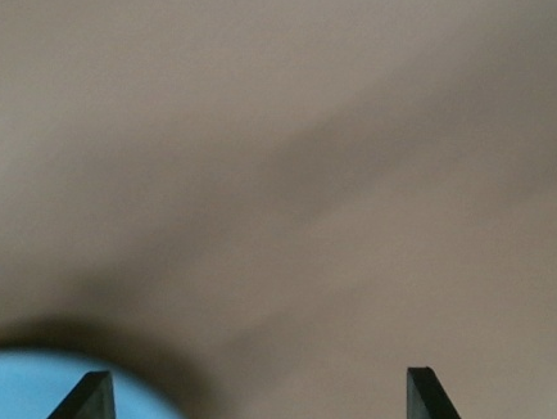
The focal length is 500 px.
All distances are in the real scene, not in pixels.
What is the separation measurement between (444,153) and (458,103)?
2.5cm

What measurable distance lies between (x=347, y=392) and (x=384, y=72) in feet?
0.580

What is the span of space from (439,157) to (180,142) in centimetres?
12.6

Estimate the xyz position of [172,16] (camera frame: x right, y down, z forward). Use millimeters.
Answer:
(-47, -85, 217)

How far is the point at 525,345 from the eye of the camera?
0.279 meters

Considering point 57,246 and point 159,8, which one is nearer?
point 159,8

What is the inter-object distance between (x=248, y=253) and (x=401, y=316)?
0.091m

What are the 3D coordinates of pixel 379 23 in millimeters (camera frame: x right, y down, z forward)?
(46, -84, 221)

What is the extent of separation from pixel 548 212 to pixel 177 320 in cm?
20.2

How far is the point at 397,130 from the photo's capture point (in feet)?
0.777

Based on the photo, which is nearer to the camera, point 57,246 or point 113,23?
point 113,23

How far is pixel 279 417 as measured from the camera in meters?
0.287

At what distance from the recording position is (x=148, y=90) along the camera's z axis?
0.744 feet

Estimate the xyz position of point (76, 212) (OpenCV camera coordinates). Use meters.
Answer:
(-0.098, 0.001, 0.244)

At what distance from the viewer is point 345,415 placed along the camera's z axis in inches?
11.37

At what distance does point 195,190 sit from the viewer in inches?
9.55

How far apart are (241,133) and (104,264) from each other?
0.316ft

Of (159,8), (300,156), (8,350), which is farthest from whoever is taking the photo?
(8,350)

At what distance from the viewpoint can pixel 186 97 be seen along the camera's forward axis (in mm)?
228

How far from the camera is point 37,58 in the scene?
221 millimetres

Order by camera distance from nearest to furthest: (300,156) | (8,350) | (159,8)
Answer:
1. (159,8)
2. (300,156)
3. (8,350)

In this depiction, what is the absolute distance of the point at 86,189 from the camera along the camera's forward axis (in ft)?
0.788

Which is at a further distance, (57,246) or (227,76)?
(57,246)
